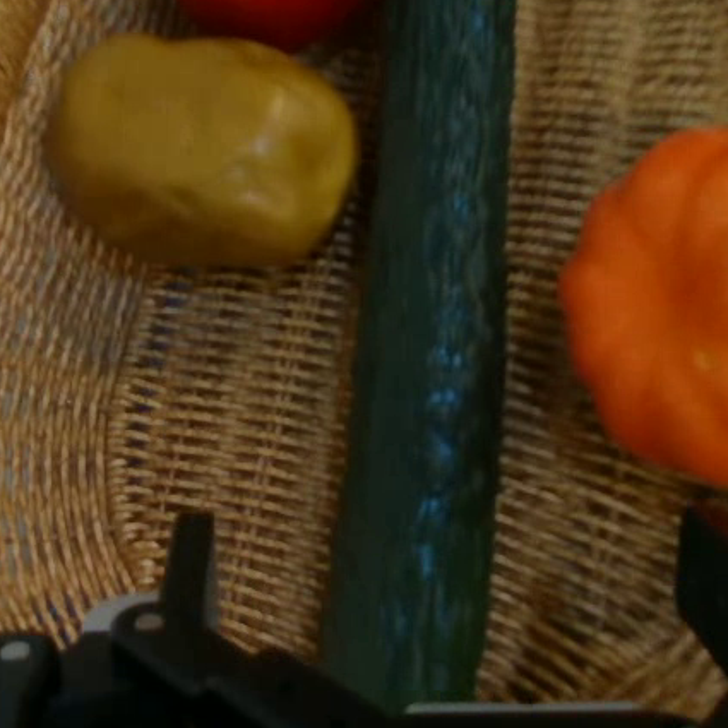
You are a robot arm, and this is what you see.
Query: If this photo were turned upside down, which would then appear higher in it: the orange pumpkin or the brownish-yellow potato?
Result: the orange pumpkin
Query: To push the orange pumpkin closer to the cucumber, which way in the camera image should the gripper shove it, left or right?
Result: left
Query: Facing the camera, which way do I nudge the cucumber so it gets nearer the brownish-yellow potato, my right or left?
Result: right
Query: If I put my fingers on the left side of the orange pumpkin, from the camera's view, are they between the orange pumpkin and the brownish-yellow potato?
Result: yes
